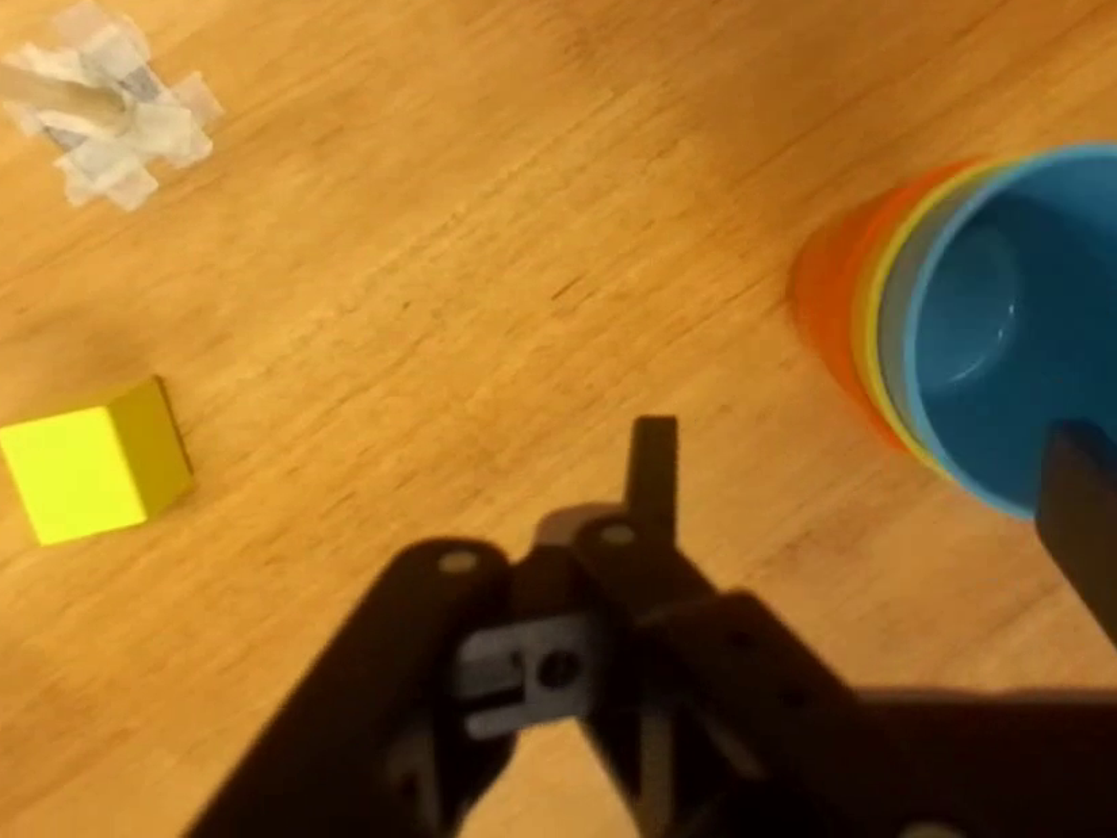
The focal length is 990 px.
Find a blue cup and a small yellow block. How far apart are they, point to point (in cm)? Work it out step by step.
Blue cup: at (1072, 291), depth ≈ 26.8 cm
Small yellow block: at (92, 456), depth ≈ 26.3 cm
Difference in the image plane ≈ 26.5 cm
Depth difference = 26.8 - 26.3 = 0.5 cm
Distance = sqrt(difference in the image plane^2 + depth difference^2) = sqrt(26.5^2 + 0.5^2) = 26.5 cm
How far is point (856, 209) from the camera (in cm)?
30.8
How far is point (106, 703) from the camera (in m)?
0.311
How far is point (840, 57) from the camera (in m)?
0.302
